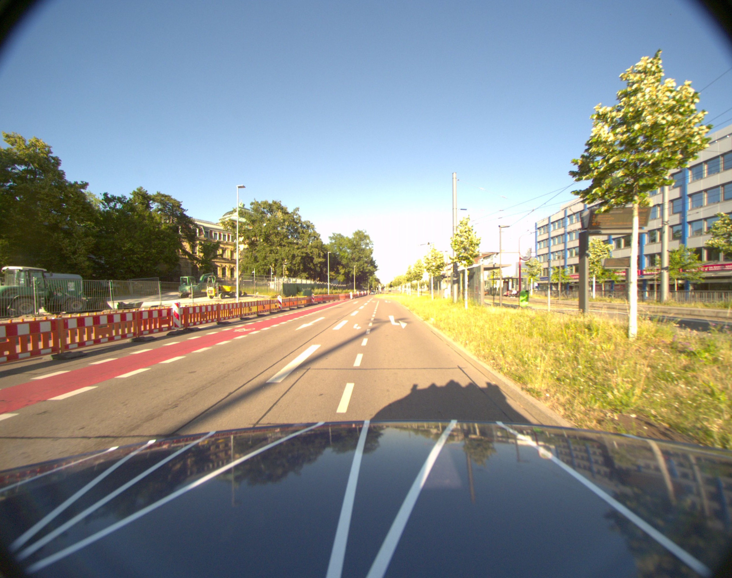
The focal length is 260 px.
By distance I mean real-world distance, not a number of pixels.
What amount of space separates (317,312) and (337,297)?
22.5m

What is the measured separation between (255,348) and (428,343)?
5.25 metres

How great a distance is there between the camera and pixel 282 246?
197 ft

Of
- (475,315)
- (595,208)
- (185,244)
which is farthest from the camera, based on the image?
(185,244)

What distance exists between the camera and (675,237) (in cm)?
3291

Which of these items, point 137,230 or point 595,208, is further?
point 137,230

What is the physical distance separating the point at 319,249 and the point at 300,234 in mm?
6659

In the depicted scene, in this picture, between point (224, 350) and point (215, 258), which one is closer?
point (224, 350)

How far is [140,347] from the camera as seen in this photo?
8.48m

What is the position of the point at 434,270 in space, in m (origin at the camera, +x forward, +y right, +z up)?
(24.75, 6.42, 2.07)

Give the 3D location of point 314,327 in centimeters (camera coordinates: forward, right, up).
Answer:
(1193, -248, -165)

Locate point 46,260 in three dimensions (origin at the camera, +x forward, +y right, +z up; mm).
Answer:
(27235, -33989, 3300)

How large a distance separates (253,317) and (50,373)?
11.5 metres

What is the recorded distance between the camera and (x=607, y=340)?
5.39m

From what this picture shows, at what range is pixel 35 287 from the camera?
46.4ft

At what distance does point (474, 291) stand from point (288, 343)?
1329 cm

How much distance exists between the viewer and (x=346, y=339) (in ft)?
28.8

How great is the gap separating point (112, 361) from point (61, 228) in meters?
37.9

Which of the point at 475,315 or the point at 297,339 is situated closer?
the point at 297,339

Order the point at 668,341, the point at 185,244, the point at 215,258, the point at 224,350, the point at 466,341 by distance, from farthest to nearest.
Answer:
the point at 215,258
the point at 185,244
the point at 224,350
the point at 466,341
the point at 668,341

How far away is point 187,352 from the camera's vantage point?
7.57 m

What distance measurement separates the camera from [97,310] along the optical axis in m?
16.7

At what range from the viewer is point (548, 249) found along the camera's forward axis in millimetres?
58468
